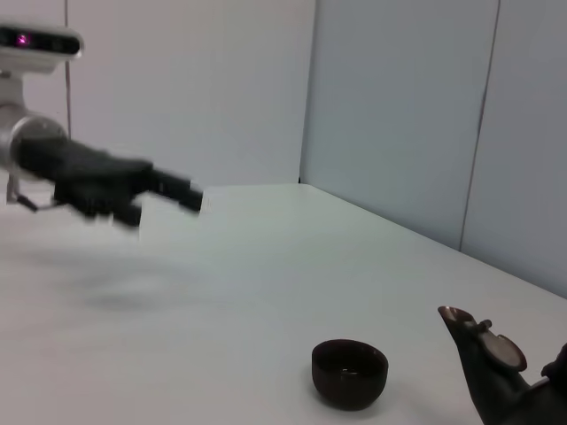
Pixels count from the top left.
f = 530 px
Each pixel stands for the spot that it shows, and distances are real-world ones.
Q: Distance, point x=159, y=52 to point x=327, y=84?
A: About 284 mm apart.
Q: quick check: point x=284, y=37 or point x=72, y=330 closer to cam?
A: It looks like point x=72, y=330 is nearer.
Q: Who is nearer to the camera, point x=542, y=292 or point x=327, y=84?
A: Point x=542, y=292 is nearer the lens.
Q: How far off is point x=169, y=141 from whoever took this picture?
A: Roughly 875 mm from the viewpoint.
Q: Give me the depth of point x=159, y=52.
A: 827 mm, roughly.
Q: Camera-to-point x=279, y=48 range?
A: Roughly 922 mm from the viewpoint.
Q: Length of the straight line joining point x=542, y=292 and point x=169, y=141?
A: About 587 mm.
Q: Based on this photo, what's the distance between point x=279, y=48 and point x=284, y=37?
A: Roughly 20 mm in a straight line.
